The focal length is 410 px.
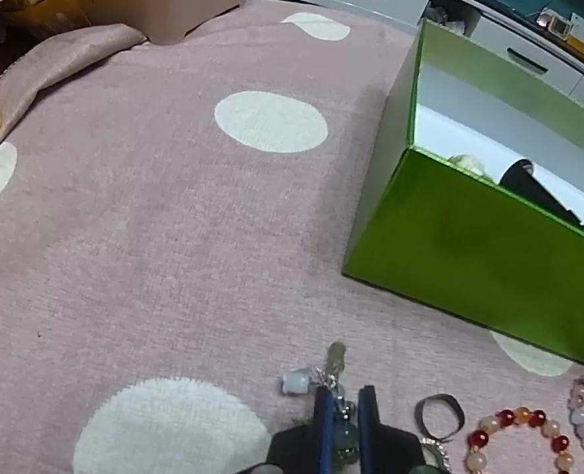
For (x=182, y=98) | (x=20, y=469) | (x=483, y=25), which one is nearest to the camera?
(x=20, y=469)

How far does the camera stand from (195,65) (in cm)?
28.1

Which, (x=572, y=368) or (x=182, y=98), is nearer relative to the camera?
(x=572, y=368)

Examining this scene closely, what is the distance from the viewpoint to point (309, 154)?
0.769ft

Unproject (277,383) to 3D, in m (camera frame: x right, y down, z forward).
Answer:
(-0.006, 0.053, 0.141)

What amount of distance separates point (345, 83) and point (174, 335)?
245 mm

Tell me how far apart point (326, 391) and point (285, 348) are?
0.041 meters

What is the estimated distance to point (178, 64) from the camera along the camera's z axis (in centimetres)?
27.8

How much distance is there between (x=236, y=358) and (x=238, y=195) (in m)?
0.086

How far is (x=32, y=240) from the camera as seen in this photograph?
15.7 cm

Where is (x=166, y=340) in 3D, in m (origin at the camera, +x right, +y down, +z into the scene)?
(-0.048, 0.037, 0.143)

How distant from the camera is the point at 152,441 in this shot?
0.386 ft

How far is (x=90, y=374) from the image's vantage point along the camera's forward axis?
127 millimetres

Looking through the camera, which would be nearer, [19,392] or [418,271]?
[19,392]

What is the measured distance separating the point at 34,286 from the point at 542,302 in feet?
0.719

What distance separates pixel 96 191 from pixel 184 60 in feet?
0.496

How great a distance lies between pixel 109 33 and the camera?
0.848ft

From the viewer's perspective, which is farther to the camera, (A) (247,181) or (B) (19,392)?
(A) (247,181)

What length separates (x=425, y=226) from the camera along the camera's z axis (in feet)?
0.484

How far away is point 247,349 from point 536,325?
0.446ft

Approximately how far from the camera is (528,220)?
0.129 metres

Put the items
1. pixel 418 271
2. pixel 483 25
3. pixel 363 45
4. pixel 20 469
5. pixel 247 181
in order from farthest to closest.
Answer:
pixel 483 25 > pixel 363 45 > pixel 247 181 > pixel 418 271 > pixel 20 469

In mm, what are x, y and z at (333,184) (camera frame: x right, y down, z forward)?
(23, -29, 222)
